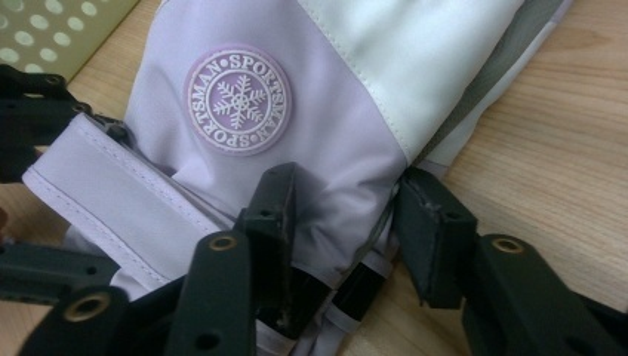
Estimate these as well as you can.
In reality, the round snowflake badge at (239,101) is 2.9 cm wide.
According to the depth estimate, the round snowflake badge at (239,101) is 9.0 cm from the camera.
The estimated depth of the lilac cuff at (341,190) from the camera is 9.0 cm.
